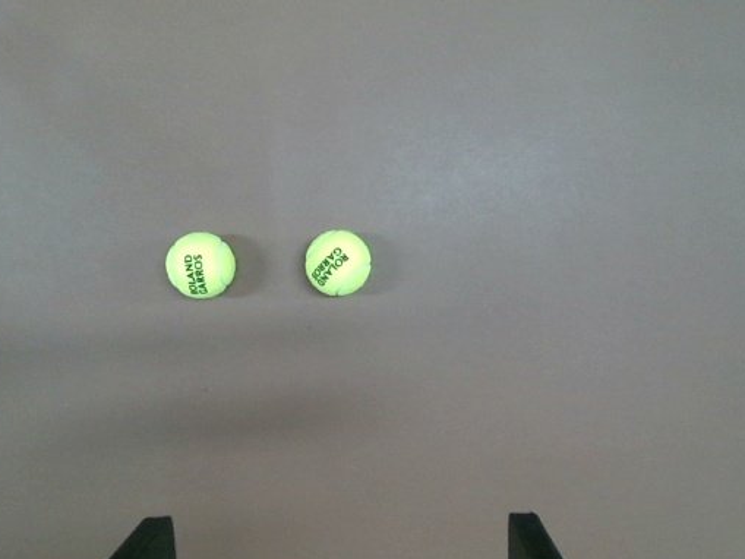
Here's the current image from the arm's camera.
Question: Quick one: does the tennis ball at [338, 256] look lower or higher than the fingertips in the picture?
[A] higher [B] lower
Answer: A

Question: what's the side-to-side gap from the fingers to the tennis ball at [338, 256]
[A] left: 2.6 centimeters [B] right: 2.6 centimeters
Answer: A

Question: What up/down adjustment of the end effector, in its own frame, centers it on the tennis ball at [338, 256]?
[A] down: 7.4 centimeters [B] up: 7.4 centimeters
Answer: B

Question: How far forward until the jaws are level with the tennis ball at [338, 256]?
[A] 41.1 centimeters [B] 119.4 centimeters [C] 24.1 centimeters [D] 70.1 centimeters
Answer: A

